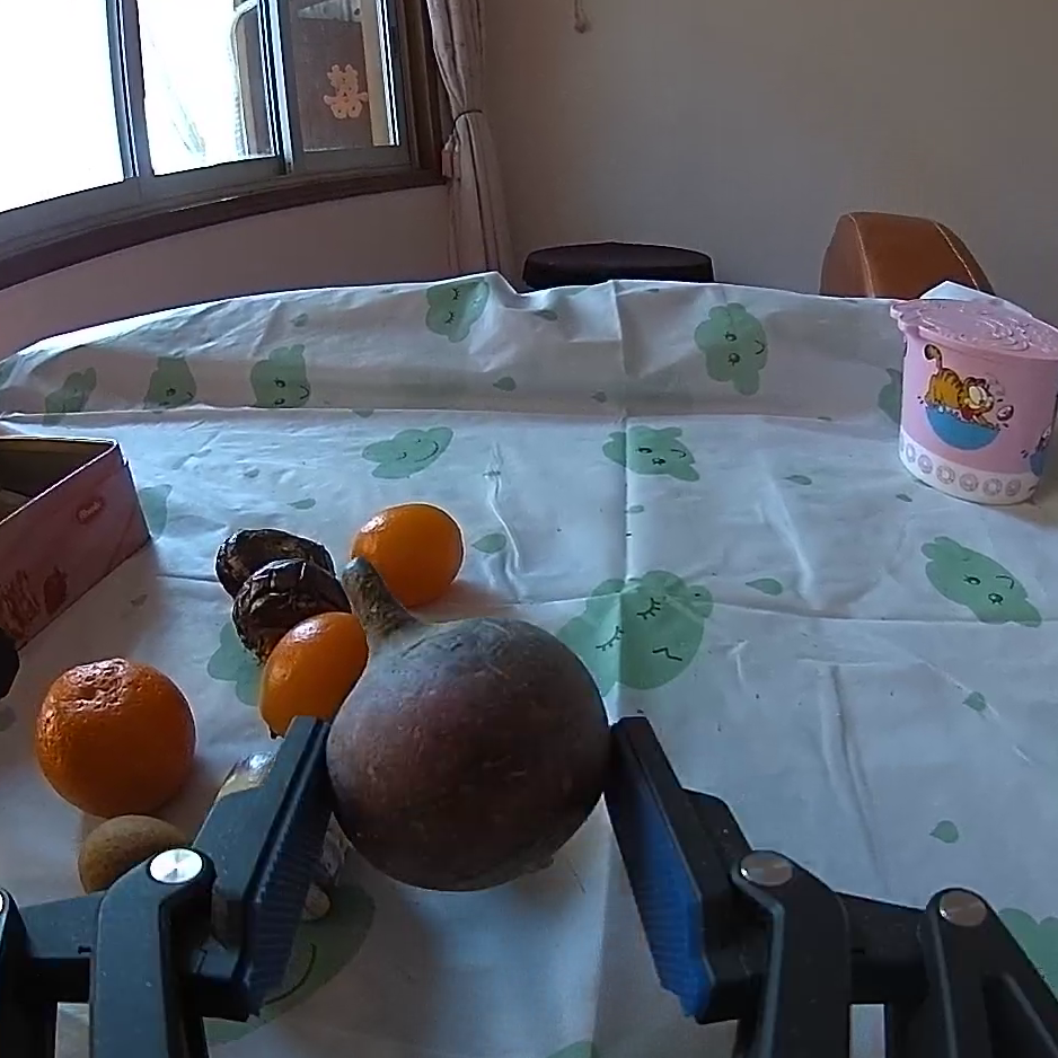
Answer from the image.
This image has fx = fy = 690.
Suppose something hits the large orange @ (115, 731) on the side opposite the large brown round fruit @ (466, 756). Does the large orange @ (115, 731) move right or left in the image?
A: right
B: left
A
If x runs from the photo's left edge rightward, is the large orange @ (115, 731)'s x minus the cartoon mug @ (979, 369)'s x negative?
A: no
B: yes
B
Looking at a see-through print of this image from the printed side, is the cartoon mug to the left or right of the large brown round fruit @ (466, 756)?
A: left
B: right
B
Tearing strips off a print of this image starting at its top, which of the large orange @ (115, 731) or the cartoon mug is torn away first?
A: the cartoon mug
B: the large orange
A
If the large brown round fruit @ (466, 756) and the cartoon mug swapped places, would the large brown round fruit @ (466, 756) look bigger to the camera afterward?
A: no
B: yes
A
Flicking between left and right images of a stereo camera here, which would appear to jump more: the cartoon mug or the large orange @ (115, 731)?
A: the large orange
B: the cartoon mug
A
